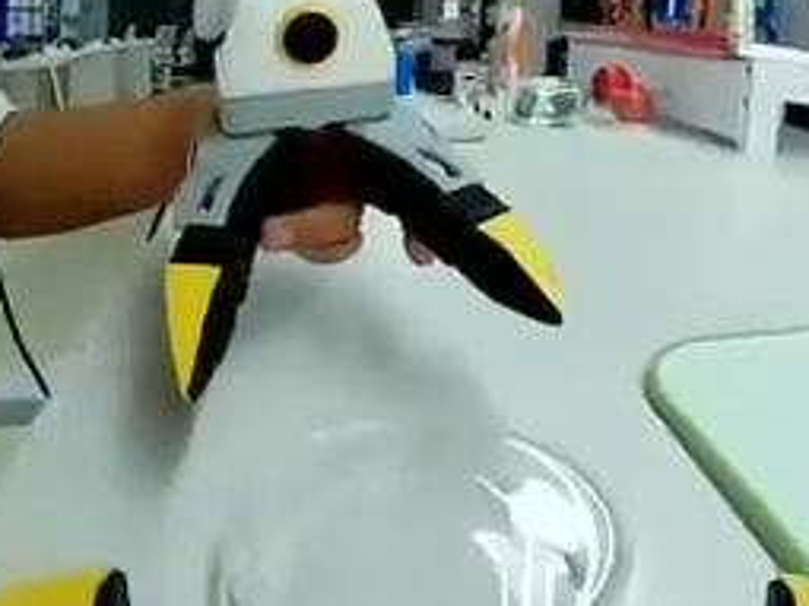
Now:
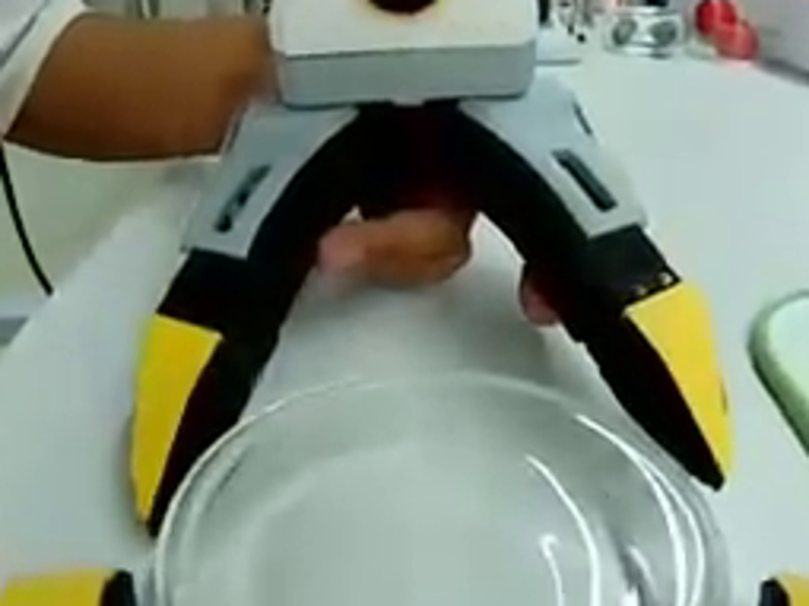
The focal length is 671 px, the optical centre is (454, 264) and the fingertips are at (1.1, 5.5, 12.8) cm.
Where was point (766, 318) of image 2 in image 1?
[657, 362]
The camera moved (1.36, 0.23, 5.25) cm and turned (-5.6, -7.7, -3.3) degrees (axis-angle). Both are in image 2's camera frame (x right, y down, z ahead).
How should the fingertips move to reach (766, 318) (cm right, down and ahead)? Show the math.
Match in image 1: (657, 362)
Lens distortion: too large to triangulate
Depth ≈ 22.4 cm
Right of the camera ≈ 11.3 cm
Down from the camera ≈ 2.0 cm
From the fingertips = (right, down, depth) - fingertips = (11.3, 2.0, 22.4) - (1.1, 5.5, 12.8) = (10.2, -3.5, 9.6) cm
If I closed now, would that point be between the fingertips? no
